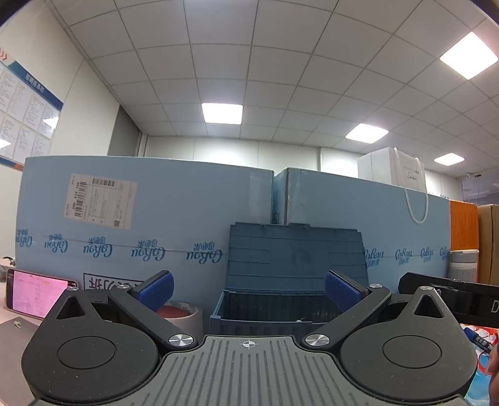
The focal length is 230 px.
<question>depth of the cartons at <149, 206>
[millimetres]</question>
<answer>323</answer>
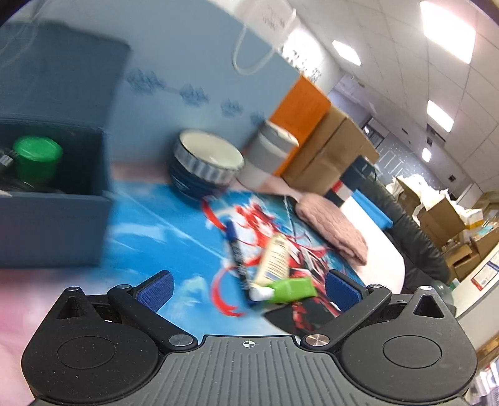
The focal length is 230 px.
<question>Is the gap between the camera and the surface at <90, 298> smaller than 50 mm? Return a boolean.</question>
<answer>False</answer>
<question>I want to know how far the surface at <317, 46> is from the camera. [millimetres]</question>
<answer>4110</answer>
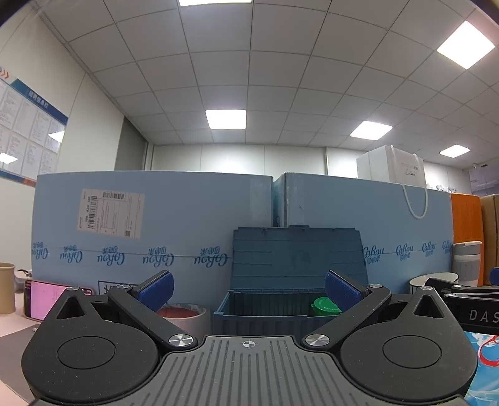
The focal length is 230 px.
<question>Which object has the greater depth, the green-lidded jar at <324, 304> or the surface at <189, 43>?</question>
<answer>surface at <189, 43></answer>
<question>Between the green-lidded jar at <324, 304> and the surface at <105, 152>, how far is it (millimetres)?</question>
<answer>3144</answer>
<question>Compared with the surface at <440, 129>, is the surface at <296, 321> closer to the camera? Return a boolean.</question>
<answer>True</answer>
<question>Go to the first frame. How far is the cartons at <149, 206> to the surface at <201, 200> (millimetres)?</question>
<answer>79</answer>
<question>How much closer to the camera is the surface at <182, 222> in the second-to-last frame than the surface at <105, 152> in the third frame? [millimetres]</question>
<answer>2217</answer>
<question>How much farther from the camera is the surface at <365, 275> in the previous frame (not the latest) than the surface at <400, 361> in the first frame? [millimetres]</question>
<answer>511</answer>
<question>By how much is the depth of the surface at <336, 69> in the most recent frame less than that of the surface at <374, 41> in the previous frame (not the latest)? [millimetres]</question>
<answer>400</answer>
